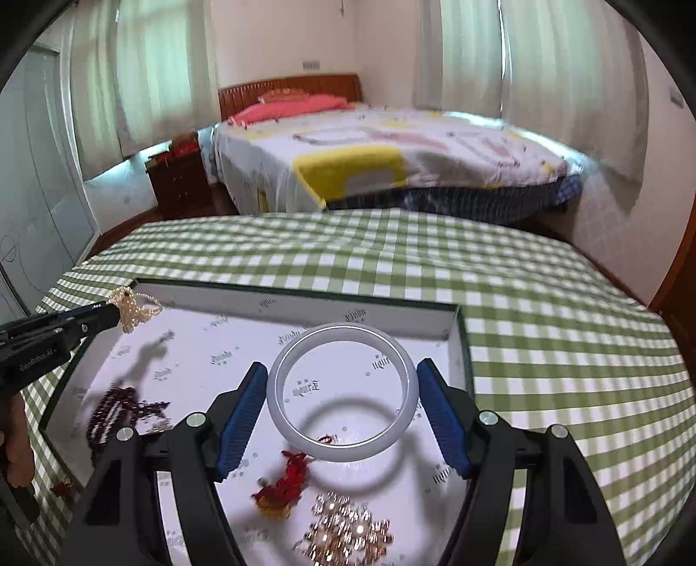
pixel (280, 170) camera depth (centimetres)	42.4
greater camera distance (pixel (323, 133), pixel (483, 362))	pixel (323, 133)
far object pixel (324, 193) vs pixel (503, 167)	pixel (503, 167)
